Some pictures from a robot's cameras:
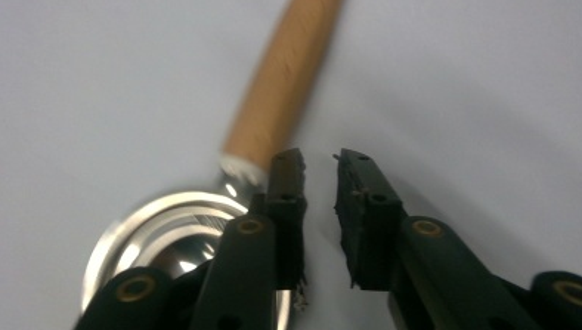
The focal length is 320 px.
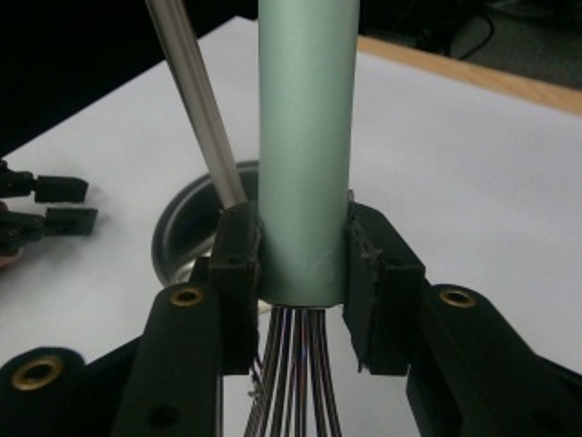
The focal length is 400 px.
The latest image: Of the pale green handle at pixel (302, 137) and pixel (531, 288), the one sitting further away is pixel (531, 288).
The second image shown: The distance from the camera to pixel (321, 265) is 0.09 m.
